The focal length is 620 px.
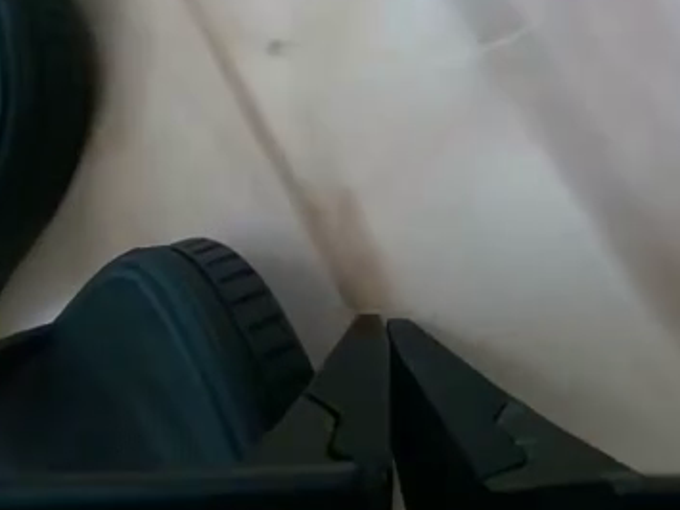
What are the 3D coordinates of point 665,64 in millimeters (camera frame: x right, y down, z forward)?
(42, -24, 79)

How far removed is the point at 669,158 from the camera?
0.080 m

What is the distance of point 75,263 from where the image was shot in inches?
7.17

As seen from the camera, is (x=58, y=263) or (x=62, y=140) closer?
(x=62, y=140)

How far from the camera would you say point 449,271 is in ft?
0.339

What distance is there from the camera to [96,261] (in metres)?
0.174

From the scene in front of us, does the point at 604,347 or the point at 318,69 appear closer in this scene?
the point at 604,347

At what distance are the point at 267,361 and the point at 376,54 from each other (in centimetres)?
5.8

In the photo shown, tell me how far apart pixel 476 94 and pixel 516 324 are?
0.036 meters

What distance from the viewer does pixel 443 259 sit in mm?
104

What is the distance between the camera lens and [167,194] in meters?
0.149

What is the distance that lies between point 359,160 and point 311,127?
0.013 meters

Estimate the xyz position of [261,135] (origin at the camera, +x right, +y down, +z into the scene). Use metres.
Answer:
(-0.016, -0.025, 0.126)

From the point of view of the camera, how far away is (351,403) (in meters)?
0.074

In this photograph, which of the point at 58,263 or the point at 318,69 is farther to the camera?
the point at 58,263

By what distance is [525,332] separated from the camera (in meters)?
0.096

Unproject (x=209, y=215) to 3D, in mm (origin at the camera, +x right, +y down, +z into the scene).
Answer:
(-30, -9, 140)

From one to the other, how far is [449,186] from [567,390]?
0.036 m

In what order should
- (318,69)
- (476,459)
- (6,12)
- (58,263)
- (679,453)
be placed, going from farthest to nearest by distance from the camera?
1. (58,263)
2. (6,12)
3. (318,69)
4. (679,453)
5. (476,459)

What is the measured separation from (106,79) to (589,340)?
0.133 metres

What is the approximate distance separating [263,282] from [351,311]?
0.020 metres

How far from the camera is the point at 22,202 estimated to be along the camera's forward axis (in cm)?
16.7

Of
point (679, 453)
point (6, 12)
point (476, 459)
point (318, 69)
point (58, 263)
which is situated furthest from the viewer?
point (58, 263)
